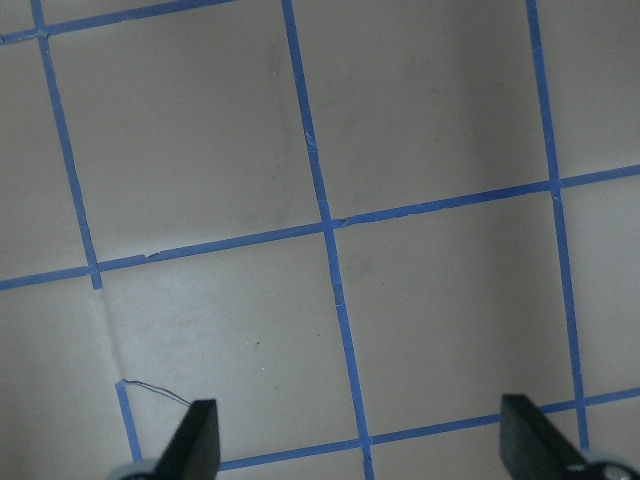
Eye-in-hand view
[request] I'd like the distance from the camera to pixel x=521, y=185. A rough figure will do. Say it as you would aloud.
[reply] forty-eight centimetres
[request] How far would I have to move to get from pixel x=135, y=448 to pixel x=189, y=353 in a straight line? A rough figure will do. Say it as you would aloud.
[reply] twelve centimetres
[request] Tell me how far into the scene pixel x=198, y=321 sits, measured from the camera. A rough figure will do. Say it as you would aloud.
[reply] forty-nine centimetres
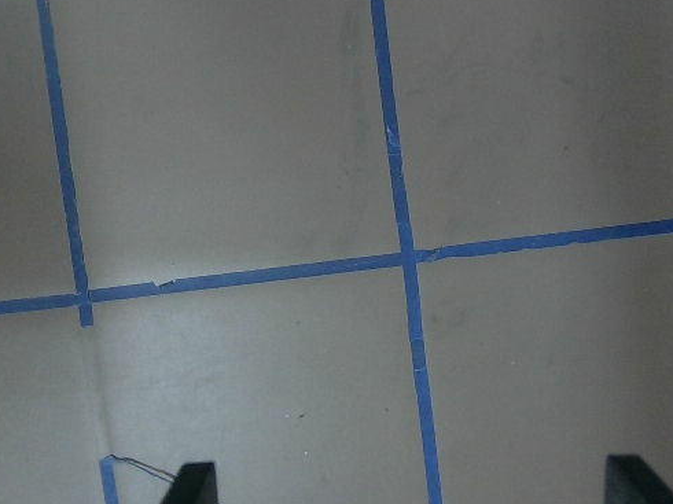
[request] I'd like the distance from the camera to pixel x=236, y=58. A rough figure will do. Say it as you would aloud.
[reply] forty-seven centimetres
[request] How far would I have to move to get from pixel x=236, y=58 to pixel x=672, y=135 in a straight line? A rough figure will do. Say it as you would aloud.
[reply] thirty-two centimetres
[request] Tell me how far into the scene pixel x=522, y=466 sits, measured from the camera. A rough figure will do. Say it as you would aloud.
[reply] forty-eight centimetres
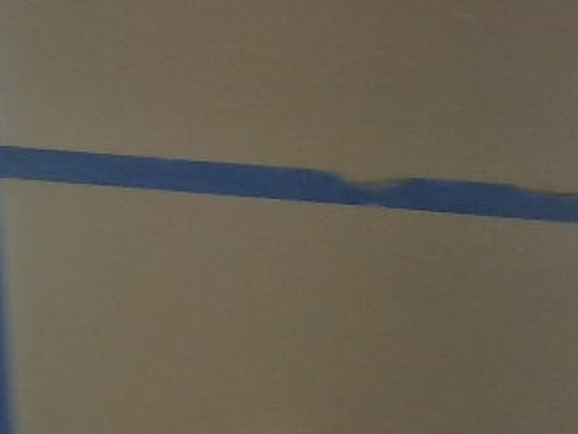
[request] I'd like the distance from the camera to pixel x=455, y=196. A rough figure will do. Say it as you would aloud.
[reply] twenty-six centimetres
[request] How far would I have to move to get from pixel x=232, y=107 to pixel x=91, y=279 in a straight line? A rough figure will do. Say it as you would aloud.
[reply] seven centimetres
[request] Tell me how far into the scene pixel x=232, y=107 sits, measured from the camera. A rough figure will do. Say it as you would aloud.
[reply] twenty-five centimetres
